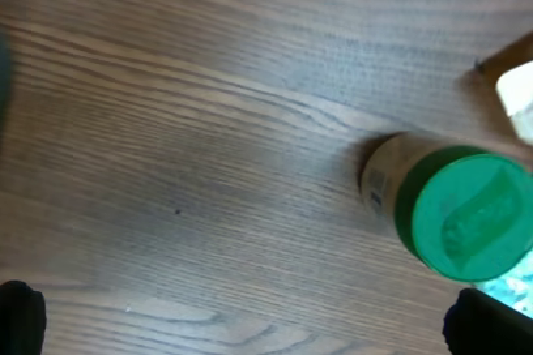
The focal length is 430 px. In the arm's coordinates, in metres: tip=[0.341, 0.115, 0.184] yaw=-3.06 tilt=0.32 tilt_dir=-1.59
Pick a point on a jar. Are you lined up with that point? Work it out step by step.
Jar: at (463, 213)
Spot straight below the gripper: (231, 169)
Offset right in the picture ≈ 0.112 m
Offset up in the picture ≈ -0.007 m
Picture right, in the arm's axes = (cos(yaw), sin(yaw)) = (cos(-3.06), sin(-3.06)) = (-0.997, -0.082)
Picture up, in the arm's axes = (-sin(yaw), cos(yaw)) = (0.082, -0.997)
Move = offset right · picture right + offset up · picture up = 0.112 · (-0.997, -0.082) + (-0.007) · (0.082, -0.997) = (-0.112, -0.002) m
New position = tip + move = (0.341, 0.115) + (-0.112, -0.002) = (0.229, 0.113) m
Length of the move = √((-0.112)² + (-0.002)²) = 0.112 m
Lined up (within 0.02 m)? 0.112 ≥ 0.02, so no
